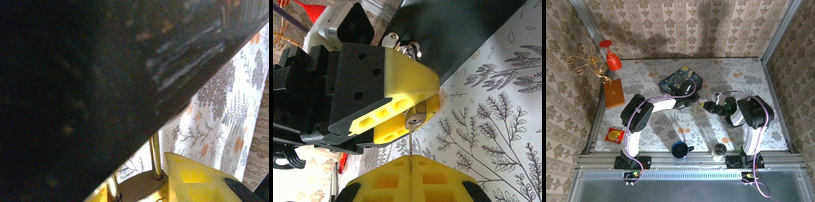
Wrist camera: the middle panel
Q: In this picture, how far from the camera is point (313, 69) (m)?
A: 0.107 metres
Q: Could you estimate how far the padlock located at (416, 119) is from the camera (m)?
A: 0.114 metres
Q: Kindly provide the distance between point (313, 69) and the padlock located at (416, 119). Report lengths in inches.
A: 3.0 inches
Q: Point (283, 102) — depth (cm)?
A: 9.4 centimetres
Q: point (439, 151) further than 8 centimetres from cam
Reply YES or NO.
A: YES
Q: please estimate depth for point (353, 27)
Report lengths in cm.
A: 14.8 centimetres
